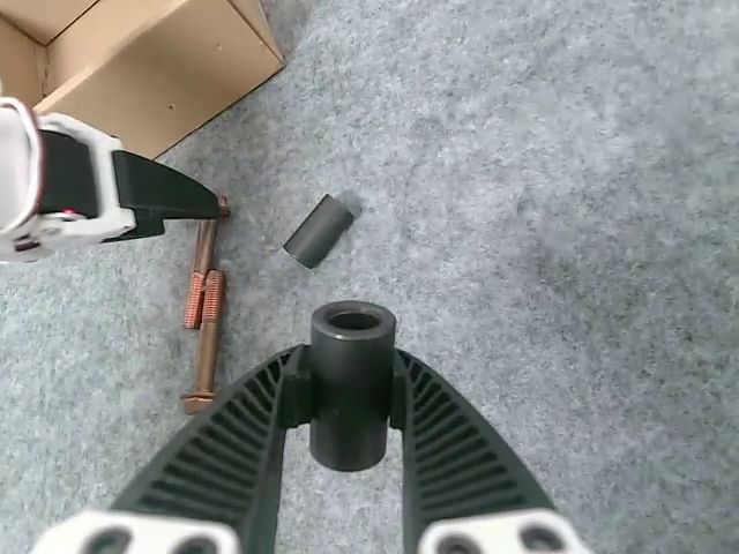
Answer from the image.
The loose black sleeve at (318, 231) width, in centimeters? 1.8 cm.
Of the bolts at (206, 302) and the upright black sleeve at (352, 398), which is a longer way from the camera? The bolts.
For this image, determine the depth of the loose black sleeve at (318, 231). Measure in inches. 9.7 in.
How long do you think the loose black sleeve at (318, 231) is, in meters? 0.034 m.
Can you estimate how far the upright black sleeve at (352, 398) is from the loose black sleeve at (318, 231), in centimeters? 14.2 cm.
